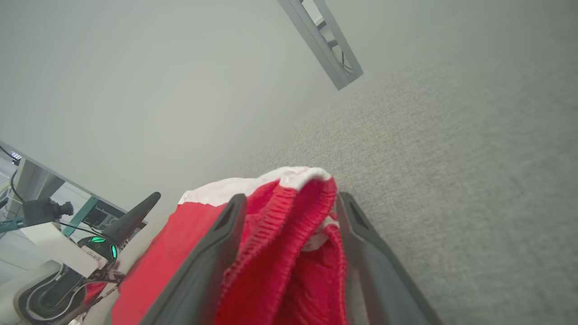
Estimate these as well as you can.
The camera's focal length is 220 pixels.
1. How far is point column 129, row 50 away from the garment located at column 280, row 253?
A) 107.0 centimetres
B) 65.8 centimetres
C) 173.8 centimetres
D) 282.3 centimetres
B
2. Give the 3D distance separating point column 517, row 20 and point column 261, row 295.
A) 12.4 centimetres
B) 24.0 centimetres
B
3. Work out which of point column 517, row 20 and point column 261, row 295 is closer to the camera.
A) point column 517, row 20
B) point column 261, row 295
B
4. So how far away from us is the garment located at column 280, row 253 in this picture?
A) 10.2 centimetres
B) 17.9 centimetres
A
